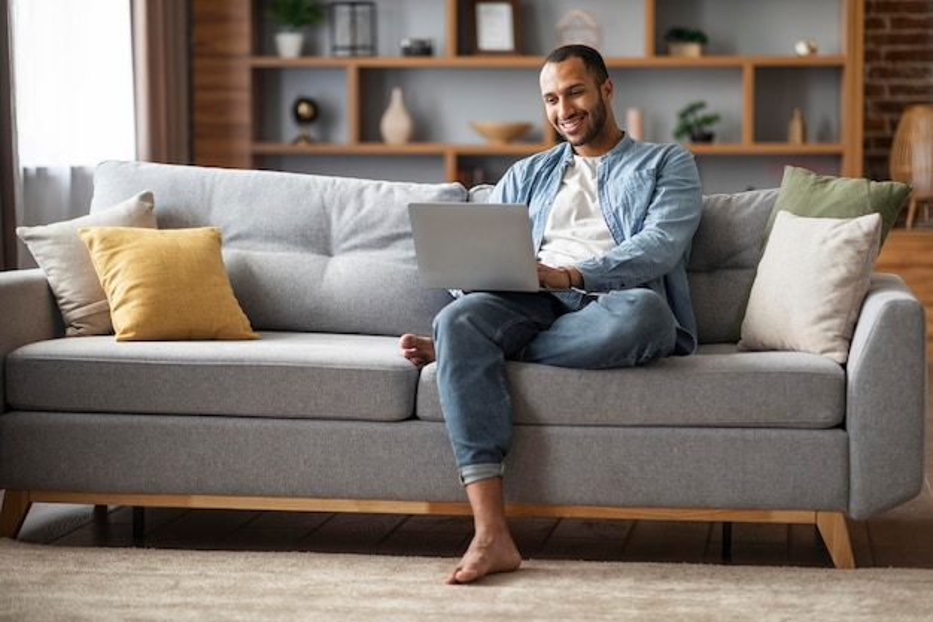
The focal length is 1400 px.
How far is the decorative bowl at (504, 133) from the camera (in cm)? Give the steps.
Endpoints: (470, 127), (531, 127)
Real size: about 27.6 cm
Size in pixels = 531 - 470 = 61 px
Distance = focal length * real size / size in pixels = 1400 * 27.6 / 61 = 633.4 cm
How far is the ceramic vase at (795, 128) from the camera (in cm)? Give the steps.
Endpoints: (796, 107), (796, 144)
Real size: about 16.6 cm
Size in pixels = 144 - 107 = 37 px
Distance = focal length * real size / size in pixels = 1400 * 16.6 / 37 = 628.1 cm
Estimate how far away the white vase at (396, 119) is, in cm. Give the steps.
Endpoints: (392, 89), (409, 140)
Real size: about 24.4 cm
Size in pixels = sqrt((409 - 392)^2 + (140 - 89)^2) = 54 px
Distance = focal length * real size / size in pixels = 1400 * 24.4 / 54 = 632.6 cm
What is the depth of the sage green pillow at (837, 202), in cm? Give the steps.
Endpoints: (774, 202), (896, 220)
Real size: about 28.6 cm
Size in pixels = sqrt((896 - 774)^2 + (220 - 202)^2) = 123 px
Distance = focal length * real size / size in pixels = 1400 * 28.6 / 123 = 325.5 cm
